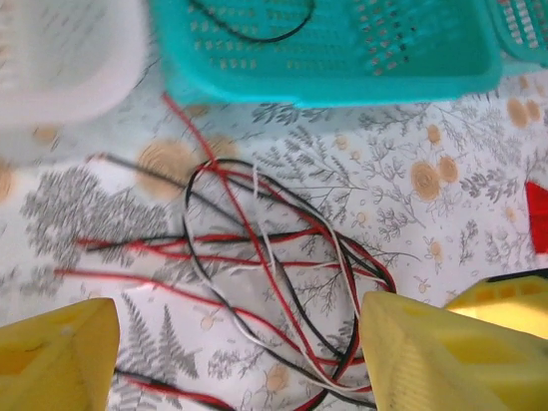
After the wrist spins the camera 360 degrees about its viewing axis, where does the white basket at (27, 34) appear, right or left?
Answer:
left
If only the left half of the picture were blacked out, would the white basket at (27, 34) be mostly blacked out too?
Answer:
yes
